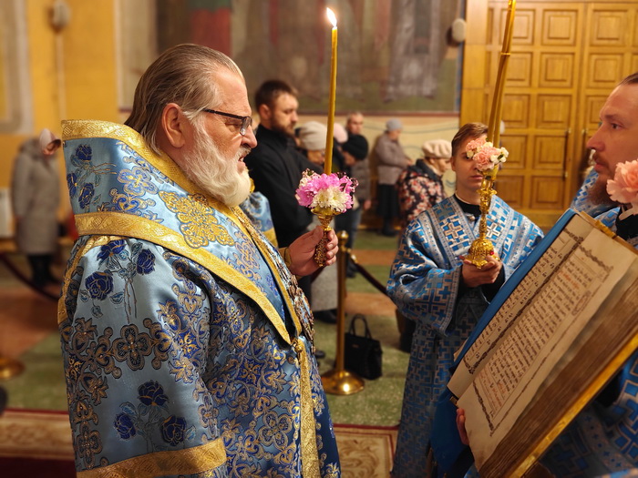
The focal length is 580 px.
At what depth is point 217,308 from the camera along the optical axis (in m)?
1.32

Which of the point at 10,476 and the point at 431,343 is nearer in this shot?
the point at 431,343

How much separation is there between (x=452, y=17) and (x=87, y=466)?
7.60m

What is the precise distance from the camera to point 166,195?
53.7 inches

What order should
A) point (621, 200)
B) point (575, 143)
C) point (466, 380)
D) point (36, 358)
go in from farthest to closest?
point (575, 143)
point (36, 358)
point (466, 380)
point (621, 200)

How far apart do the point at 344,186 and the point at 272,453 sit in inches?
28.6

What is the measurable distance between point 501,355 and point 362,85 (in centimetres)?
786

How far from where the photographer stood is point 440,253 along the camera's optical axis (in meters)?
2.11

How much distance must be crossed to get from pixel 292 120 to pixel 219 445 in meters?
2.46

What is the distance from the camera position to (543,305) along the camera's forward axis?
108 centimetres

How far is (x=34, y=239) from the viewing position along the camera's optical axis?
5.02m

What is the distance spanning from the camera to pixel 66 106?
887 centimetres

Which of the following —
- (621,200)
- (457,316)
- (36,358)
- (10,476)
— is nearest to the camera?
(621,200)

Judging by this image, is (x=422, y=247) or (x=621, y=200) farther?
(x=422, y=247)

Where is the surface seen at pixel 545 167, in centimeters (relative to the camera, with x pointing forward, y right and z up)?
(658, 257, 82)

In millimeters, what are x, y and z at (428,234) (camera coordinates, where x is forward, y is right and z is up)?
(2139, 405, 17)

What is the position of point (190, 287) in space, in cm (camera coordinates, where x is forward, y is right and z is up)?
(127, -28, -11)

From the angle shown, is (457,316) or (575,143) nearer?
(457,316)

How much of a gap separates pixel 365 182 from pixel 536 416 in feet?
22.5

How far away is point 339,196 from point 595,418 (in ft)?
2.62

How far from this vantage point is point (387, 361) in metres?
4.18

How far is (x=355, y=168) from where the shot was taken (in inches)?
306

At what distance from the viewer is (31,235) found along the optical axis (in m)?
5.01
